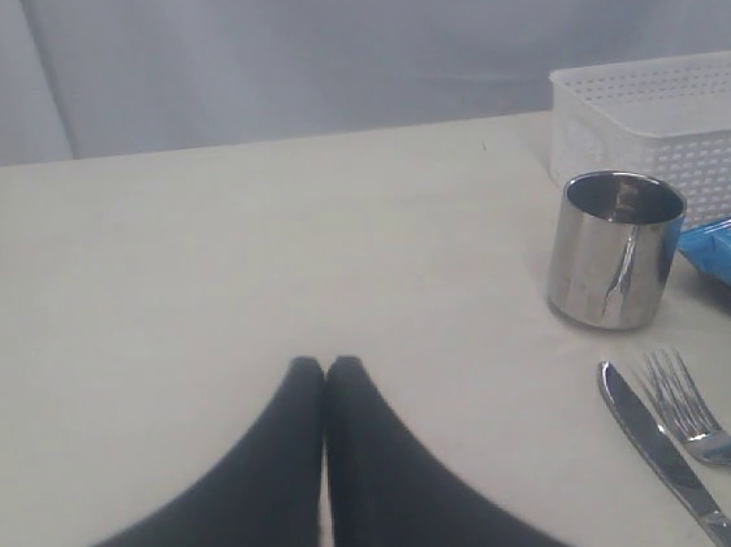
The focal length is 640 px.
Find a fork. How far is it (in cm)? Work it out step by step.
Position in the image: (671, 390)
Opposite edges: (647, 353), (725, 466)
Size in pixels = sqrt((725 - 647)^2 + (466 - 353)^2) = 137 px
True size ≈ 7.9 cm
Distance from the camera = focal length * true size / size in pixels = 640 * 7.9 / 137 = 36.9 cm
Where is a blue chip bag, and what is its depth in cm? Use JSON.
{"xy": [714, 247], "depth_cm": 39.4}
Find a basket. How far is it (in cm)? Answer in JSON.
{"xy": [665, 118], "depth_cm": 60.4}
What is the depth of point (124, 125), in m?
0.812
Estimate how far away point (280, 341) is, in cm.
41.6
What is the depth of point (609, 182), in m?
0.417
